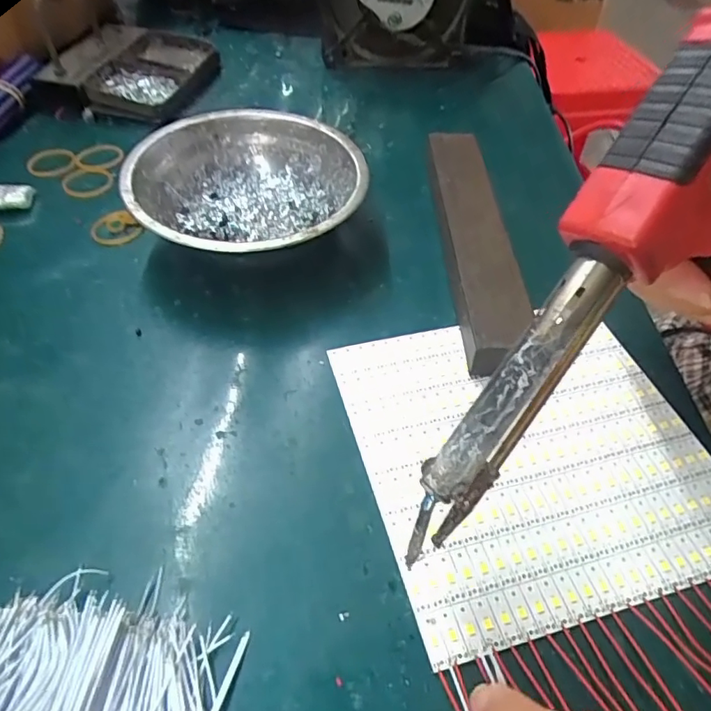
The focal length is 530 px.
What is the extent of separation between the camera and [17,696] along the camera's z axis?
15.2cm

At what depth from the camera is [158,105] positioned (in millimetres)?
390

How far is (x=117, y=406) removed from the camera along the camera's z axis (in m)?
0.235

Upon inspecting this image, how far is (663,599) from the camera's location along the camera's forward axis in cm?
18.9

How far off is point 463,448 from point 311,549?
76mm

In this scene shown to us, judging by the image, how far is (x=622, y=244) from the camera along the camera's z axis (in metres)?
0.147

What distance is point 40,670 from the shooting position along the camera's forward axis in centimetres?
15.7

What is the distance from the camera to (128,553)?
0.639ft

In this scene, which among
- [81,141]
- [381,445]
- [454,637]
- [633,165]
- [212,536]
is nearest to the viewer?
[633,165]

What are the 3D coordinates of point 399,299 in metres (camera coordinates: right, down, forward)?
(0.023, -0.030, 0.284)

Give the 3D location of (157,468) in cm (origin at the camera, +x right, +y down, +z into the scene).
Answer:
(-8.0, 4.5, 21.6)

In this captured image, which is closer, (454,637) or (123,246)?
(454,637)

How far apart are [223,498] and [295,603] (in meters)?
0.049

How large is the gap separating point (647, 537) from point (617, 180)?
0.441 feet

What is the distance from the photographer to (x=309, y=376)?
248 mm

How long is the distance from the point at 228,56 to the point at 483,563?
0.448 m

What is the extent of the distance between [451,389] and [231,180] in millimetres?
195

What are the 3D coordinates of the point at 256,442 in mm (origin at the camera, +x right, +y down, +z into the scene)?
(-42, 37, 226)

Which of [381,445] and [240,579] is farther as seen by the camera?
[381,445]

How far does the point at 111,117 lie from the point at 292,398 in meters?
0.284

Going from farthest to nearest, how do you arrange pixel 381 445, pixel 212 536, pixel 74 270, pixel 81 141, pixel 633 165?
pixel 81 141 → pixel 74 270 → pixel 381 445 → pixel 212 536 → pixel 633 165

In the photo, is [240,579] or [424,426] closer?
[240,579]

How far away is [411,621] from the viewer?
18.4 cm
